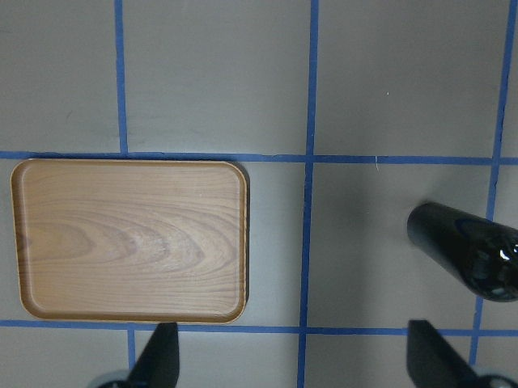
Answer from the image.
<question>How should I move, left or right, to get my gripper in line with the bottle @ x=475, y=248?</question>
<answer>right</answer>
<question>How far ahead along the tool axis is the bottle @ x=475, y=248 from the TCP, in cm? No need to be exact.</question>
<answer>19 centimetres</answer>
